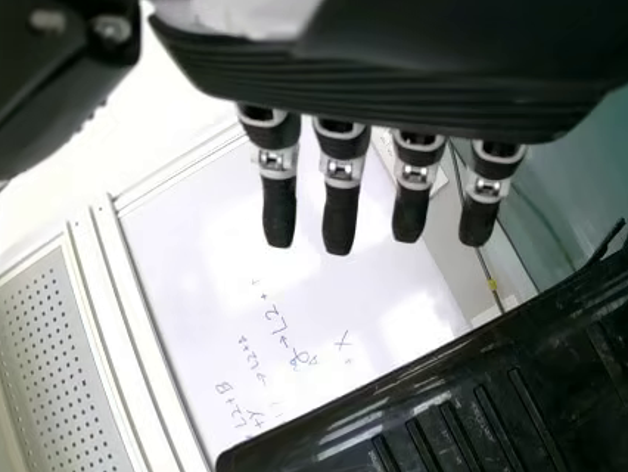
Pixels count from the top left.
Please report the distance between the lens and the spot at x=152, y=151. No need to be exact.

Estimated at 92 cm.

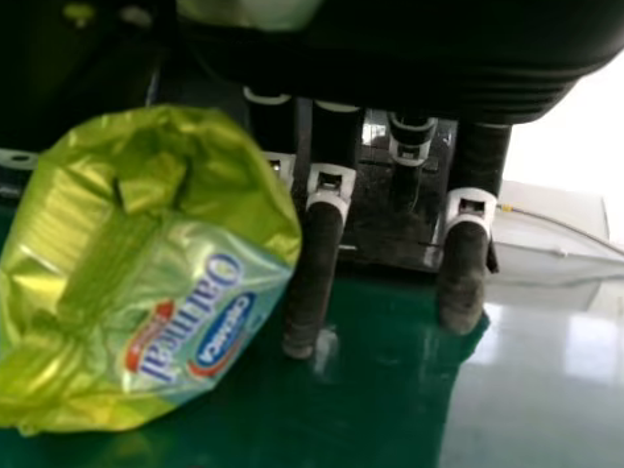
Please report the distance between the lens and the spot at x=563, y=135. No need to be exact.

Estimated at 65 cm.

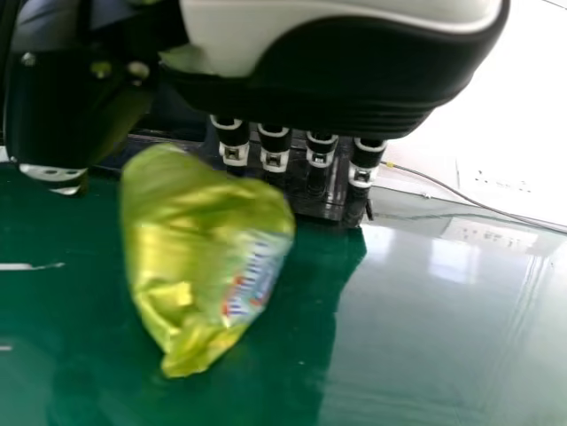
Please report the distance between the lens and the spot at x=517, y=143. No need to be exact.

Estimated at 65 cm.

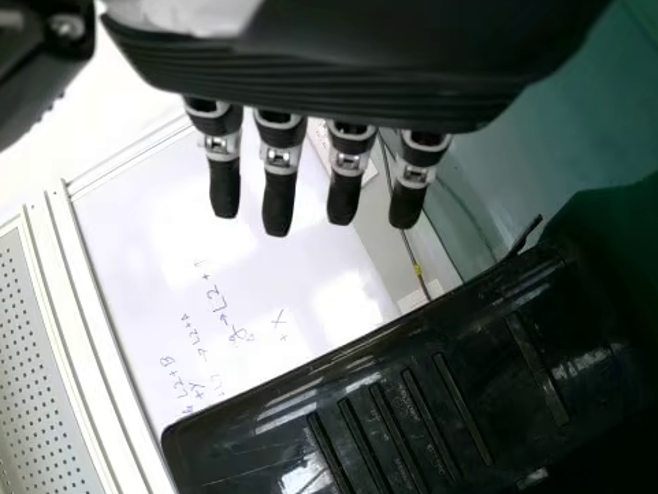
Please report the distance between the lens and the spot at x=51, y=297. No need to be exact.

Estimated at 83 cm.

